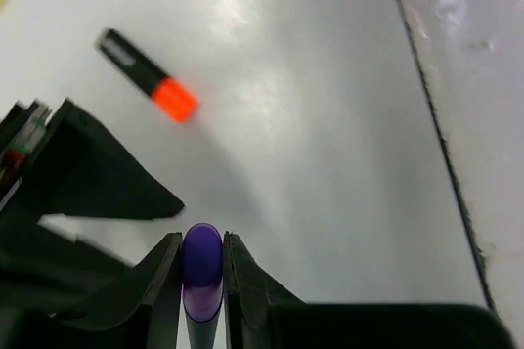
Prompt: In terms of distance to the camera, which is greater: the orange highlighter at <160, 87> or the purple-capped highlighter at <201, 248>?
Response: The orange highlighter.

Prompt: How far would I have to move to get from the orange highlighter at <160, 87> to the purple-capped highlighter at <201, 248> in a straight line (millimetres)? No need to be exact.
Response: Approx. 242 mm.

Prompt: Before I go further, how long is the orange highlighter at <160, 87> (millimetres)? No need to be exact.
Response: Approx. 107 mm.

